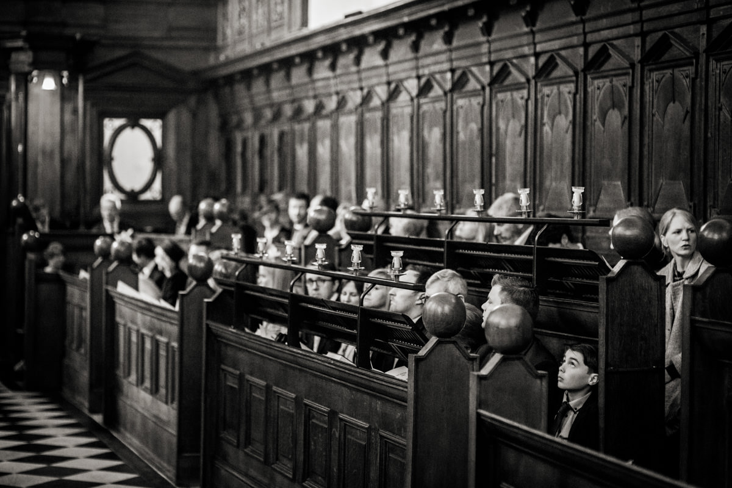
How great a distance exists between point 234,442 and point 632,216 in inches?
116

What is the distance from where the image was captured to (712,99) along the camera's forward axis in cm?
728

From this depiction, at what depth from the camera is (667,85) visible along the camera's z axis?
774cm

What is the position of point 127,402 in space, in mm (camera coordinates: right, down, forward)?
(-1997, 1327, 8188)

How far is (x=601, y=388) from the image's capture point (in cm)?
419

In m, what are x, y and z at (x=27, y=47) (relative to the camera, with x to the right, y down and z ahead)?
(-4.84, -2.81, 13.97)

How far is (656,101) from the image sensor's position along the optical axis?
25.8 ft

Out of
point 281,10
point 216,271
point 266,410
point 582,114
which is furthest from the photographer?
point 281,10

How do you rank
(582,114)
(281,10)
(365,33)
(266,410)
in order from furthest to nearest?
(281,10), (365,33), (582,114), (266,410)

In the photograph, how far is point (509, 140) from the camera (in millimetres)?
9562

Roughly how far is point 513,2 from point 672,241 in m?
4.49

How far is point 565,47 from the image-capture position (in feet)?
28.8

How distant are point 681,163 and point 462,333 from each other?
3740 millimetres

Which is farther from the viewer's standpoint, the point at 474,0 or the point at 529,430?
the point at 474,0

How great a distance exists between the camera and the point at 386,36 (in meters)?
11.4

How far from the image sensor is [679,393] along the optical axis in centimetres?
449

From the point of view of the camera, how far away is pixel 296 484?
516cm

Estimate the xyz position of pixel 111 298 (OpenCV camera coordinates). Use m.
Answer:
(-2.31, 0.49, 8.85)

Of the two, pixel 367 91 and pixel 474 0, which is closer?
pixel 474 0

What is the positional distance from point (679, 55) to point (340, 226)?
126 inches

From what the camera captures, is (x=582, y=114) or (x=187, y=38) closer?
(x=582, y=114)

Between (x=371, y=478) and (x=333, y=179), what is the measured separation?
28.1 ft

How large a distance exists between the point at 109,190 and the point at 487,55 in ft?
26.8
